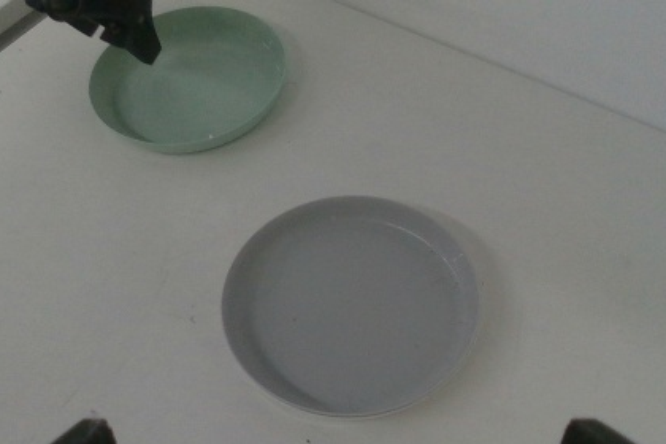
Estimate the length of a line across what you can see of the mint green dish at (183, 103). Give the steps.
Actual size ~ 18.0 cm
Edge pixels: (116, 131), (270, 28)
Apparent size = sqrt((270 - 116)**2 + (131 - 28)**2) = 185 px
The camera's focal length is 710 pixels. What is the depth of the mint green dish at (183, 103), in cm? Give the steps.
Distance = focal length * actual size / apparent size = 710 * 18.0 / 185 = 69.1 cm
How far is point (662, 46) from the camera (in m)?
0.537
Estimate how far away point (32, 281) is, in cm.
57.6
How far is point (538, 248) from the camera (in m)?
0.547
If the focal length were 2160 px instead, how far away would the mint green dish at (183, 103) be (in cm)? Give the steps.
Distance = focal length * actual size / apparent size = 2160 * 18.0 / 185 = 210.2 cm
